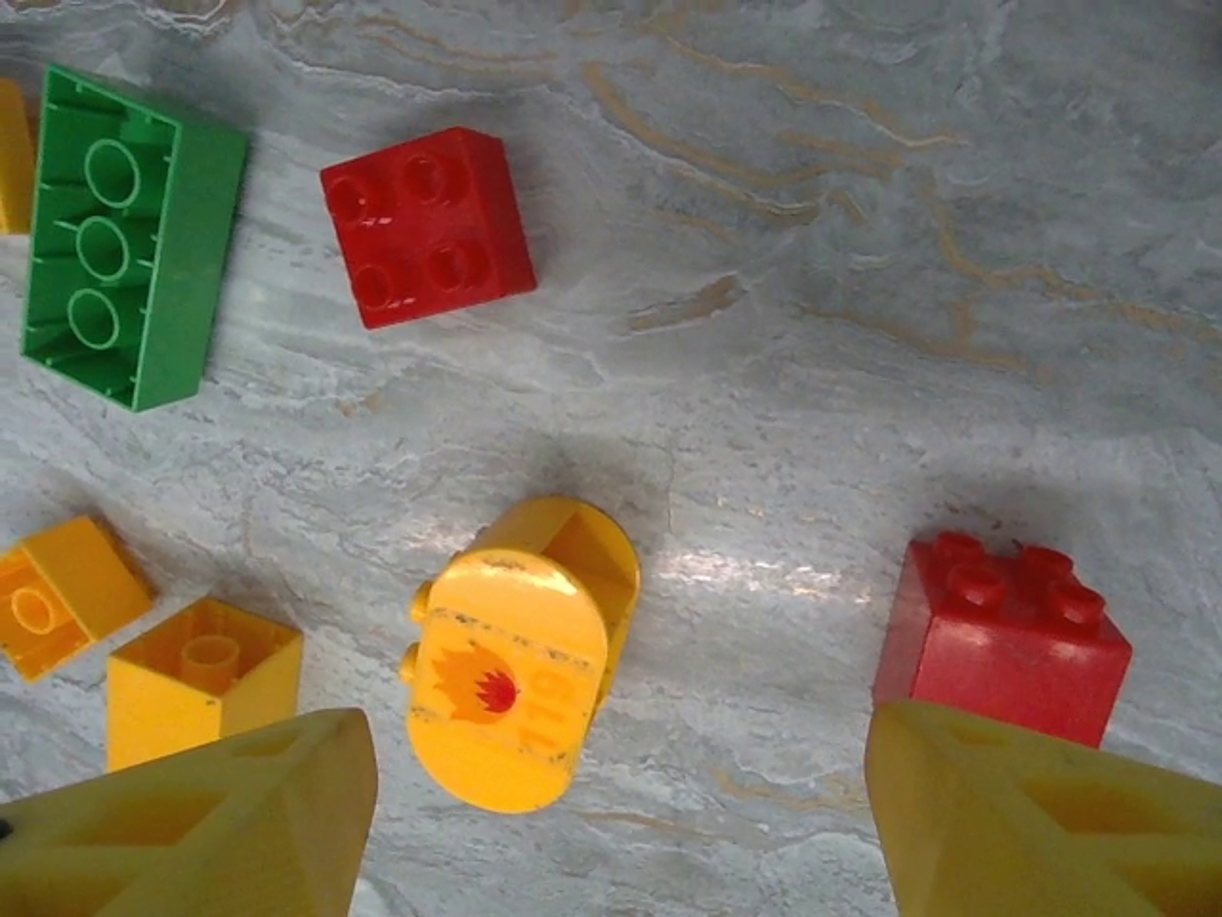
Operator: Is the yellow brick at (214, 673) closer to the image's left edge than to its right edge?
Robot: yes
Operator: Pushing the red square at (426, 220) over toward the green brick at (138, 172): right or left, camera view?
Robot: left
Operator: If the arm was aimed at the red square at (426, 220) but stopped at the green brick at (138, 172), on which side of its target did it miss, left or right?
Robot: left
